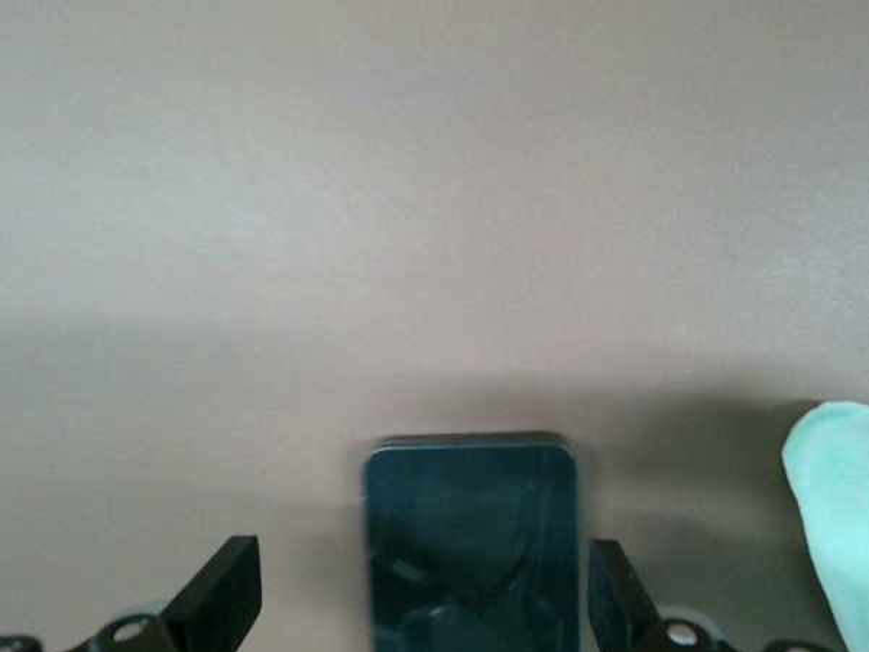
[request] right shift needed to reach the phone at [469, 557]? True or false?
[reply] true
